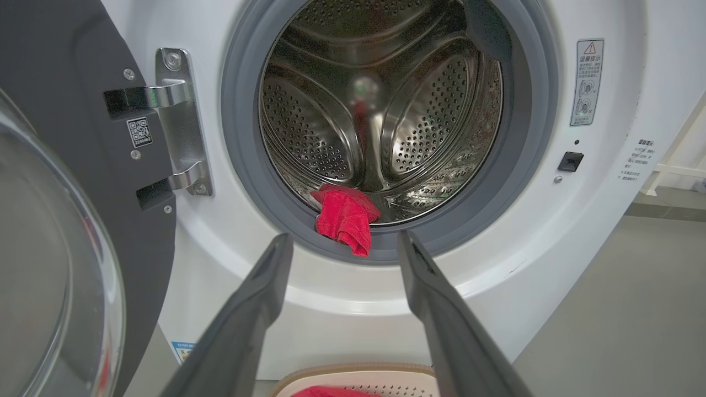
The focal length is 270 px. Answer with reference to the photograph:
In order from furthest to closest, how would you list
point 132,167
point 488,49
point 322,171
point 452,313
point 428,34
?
point 322,171 → point 428,34 → point 488,49 → point 132,167 → point 452,313

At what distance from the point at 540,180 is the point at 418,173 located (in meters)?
0.36

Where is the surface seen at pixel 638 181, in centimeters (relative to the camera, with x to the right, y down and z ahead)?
(31.5, -1.4, 28.2)

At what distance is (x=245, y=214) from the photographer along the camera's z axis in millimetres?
303

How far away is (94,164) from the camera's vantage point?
0.547 feet

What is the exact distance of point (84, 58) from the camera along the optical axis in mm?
148

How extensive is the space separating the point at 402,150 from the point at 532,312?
15.69 inches

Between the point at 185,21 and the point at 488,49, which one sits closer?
the point at 185,21

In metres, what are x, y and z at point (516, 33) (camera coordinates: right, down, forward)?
(0.139, -0.136, 0.223)

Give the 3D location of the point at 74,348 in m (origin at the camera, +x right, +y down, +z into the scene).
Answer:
(-0.167, 0.093, 0.151)

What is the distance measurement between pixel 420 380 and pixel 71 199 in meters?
0.45

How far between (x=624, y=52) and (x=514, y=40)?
0.327ft

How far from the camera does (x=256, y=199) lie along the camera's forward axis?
0.29 m

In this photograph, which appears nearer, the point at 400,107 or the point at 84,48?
the point at 84,48

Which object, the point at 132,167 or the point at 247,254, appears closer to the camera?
the point at 132,167

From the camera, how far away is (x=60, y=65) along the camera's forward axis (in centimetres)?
13.7

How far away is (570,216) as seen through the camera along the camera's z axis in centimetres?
31.0

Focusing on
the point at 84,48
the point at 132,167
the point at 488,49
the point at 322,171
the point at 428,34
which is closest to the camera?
the point at 84,48

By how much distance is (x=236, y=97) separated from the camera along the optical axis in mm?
239

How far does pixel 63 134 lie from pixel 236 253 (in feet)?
0.69

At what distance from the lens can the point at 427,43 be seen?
0.51m

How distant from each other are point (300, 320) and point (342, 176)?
1.188ft

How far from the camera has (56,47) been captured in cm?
13.3
